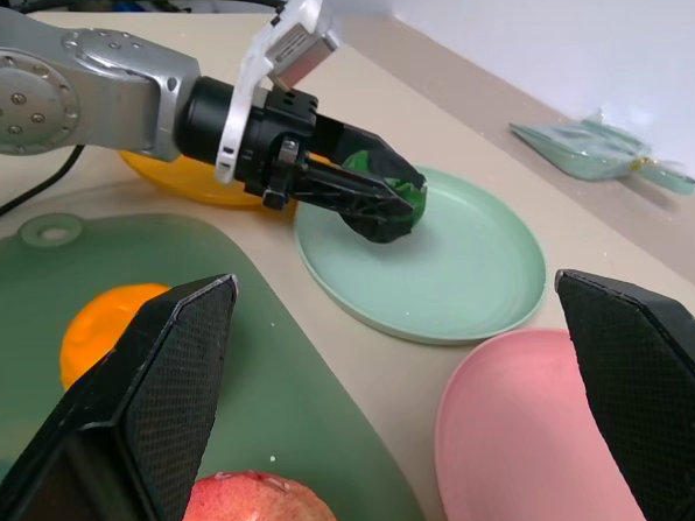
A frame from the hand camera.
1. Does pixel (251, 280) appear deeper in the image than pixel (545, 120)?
No.
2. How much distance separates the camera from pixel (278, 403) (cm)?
Looks like 24 cm.
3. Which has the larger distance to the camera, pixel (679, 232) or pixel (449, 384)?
Pixel (679, 232) is the farther one.
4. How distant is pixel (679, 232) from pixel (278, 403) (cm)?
The distance is about 46 cm.
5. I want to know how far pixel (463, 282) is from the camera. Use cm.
Pixel (463, 282) sits about 33 cm away.
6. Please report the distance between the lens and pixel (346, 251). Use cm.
The camera is 34 cm from pixel (346, 251).
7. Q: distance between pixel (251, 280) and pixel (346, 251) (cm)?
About 7 cm apart.
